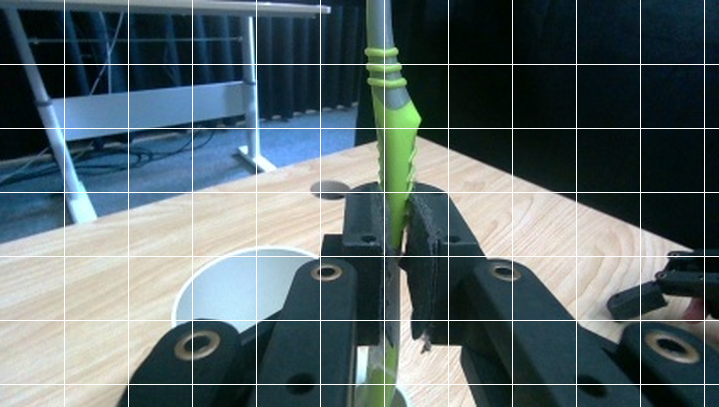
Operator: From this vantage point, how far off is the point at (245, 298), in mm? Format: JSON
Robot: {"value_mm": 199}
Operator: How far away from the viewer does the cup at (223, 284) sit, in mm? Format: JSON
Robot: {"value_mm": 187}
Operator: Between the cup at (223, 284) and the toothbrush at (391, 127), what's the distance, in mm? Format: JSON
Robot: {"value_mm": 136}
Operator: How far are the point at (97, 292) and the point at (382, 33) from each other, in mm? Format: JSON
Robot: {"value_mm": 301}
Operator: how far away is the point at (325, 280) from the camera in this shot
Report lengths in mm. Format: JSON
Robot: {"value_mm": 69}
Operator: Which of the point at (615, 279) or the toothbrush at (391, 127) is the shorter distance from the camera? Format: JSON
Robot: {"value": "toothbrush at (391, 127)"}
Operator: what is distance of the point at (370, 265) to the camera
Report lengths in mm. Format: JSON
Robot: {"value_mm": 78}
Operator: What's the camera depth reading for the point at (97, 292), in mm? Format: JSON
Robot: {"value_mm": 280}
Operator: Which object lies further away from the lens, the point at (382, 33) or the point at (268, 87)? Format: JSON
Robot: {"value": "point at (268, 87)"}
